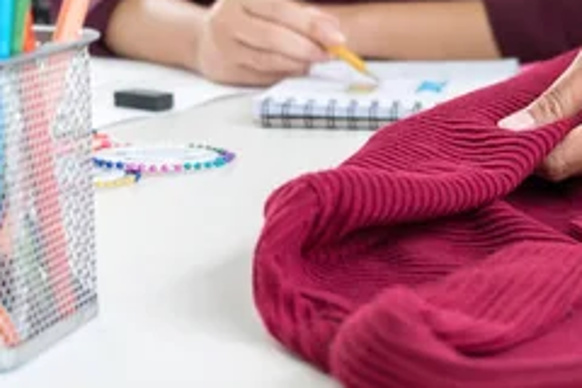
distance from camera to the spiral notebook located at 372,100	1137 mm
